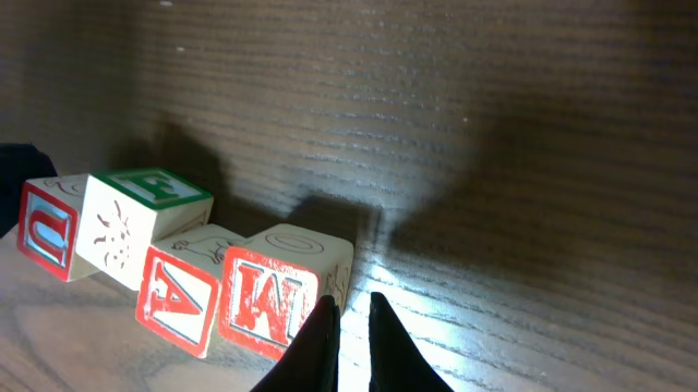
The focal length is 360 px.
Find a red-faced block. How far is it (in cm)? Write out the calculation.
Pixel: (51, 195)
Endpoints: (48, 177), (59, 278)
Size in pixels = √((59 − 48)² + (278 − 177)²) = 102 px
Physical size ≈ 3.7 cm
Depth = focal length × physical size ÷ size in pixels = 360 × 3.7 ÷ 102 = 13.1 cm
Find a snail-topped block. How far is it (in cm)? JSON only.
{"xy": [144, 206], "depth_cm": 10.9}
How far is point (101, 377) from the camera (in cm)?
17.5
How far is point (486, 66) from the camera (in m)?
0.10
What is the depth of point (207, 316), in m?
0.11
